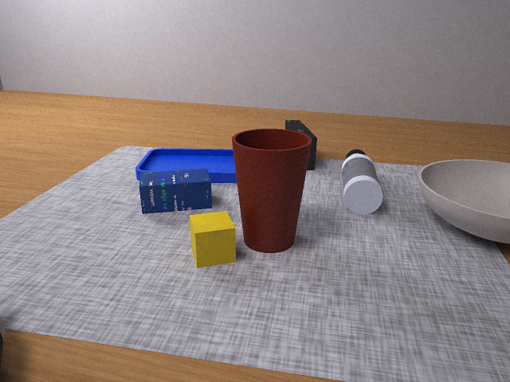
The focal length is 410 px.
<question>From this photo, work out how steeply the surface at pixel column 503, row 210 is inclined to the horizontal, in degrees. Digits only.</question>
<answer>3</answer>
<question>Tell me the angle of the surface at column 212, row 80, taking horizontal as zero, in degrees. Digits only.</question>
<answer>90</answer>
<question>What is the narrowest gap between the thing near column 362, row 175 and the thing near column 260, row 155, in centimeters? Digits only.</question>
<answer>8.0</answer>
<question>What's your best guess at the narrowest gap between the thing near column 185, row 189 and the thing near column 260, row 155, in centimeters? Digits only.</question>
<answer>6.8</answer>
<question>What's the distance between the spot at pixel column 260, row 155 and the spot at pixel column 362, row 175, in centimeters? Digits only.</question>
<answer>17.3</answer>
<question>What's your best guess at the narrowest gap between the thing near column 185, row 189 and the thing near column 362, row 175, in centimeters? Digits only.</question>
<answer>15.4</answer>
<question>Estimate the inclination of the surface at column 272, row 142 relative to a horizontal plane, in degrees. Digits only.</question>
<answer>84</answer>
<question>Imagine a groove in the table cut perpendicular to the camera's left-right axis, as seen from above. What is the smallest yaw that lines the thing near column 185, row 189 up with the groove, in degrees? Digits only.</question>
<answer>78</answer>
